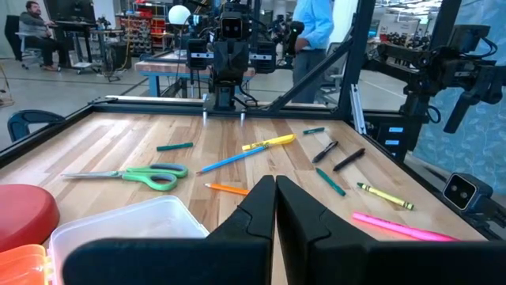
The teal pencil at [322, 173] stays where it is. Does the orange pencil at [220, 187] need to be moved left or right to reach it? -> right
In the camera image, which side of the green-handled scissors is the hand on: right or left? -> right
